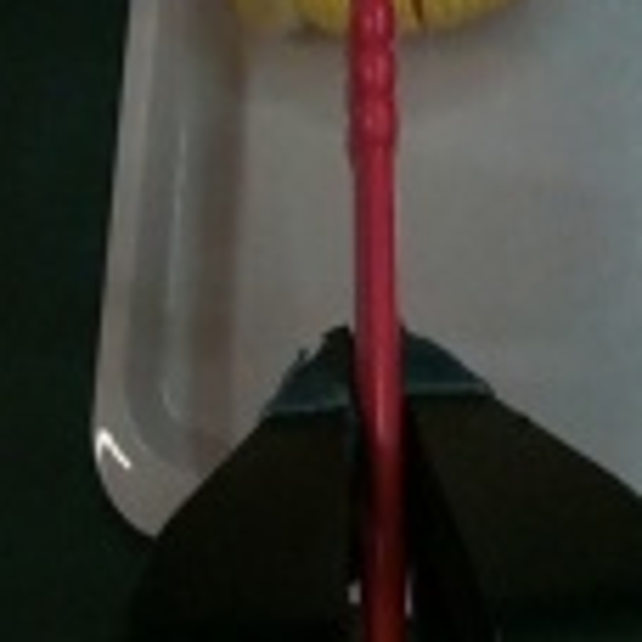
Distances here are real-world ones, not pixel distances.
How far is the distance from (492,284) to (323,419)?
0.10m

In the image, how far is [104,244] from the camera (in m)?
0.20

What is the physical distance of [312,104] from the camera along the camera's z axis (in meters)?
0.20

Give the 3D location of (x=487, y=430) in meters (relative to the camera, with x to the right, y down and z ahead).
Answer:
(0.020, 0.010, 0.107)

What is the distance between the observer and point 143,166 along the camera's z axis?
19.4 centimetres

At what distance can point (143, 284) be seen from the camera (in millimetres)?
195

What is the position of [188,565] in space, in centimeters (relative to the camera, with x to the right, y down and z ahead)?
(-1.2, 1.7, 8.3)

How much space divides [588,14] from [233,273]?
94 mm

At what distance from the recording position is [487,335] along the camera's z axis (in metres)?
0.20

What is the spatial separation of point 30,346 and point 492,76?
0.12 m

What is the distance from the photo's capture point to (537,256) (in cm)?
19.9

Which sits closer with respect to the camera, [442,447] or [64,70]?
[442,447]

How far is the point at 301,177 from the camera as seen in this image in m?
0.20

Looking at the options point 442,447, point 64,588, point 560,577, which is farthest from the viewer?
point 64,588

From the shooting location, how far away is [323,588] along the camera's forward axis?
0.08 meters

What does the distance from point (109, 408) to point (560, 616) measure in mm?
133

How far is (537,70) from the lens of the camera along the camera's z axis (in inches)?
7.98

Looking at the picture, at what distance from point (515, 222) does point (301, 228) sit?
0.159ft

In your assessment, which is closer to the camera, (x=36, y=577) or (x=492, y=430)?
(x=492, y=430)

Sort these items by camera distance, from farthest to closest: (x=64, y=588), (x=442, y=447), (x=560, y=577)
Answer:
(x=64, y=588)
(x=442, y=447)
(x=560, y=577)

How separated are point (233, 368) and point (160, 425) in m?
0.02

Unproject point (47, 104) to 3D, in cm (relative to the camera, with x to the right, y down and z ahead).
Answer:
(-6.4, -3.8, 20.6)
